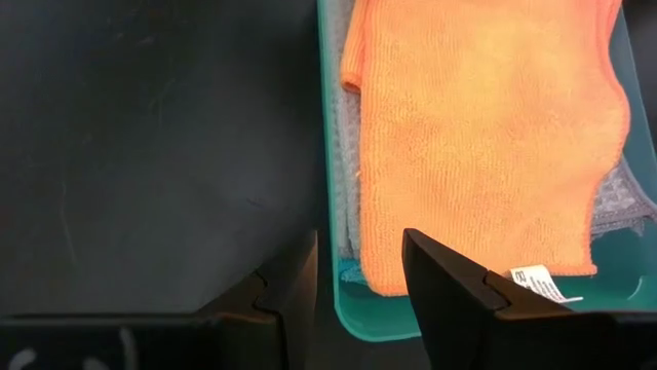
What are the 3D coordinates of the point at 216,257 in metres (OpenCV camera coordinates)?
(-0.075, 0.045, 0.217)

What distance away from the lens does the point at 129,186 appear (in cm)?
21.7

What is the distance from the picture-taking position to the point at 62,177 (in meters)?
0.213

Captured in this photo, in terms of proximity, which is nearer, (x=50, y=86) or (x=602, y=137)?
(x=602, y=137)

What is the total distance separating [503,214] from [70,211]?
0.851 ft

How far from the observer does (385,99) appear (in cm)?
17.2

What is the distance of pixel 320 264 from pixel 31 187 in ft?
0.629

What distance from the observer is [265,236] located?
223mm

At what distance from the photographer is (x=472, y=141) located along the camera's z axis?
0.574 ft

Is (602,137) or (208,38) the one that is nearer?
(602,137)

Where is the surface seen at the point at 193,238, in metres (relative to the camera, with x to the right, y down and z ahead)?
(-0.090, 0.033, 0.217)

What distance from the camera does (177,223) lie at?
217 mm

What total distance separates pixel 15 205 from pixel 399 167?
0.237 metres

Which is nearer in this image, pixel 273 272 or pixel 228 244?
pixel 273 272

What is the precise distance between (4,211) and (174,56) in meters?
0.145

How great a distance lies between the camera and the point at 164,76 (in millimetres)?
232

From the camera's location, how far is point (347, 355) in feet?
0.714

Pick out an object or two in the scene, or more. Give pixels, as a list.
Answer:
- grey towel (349,174)
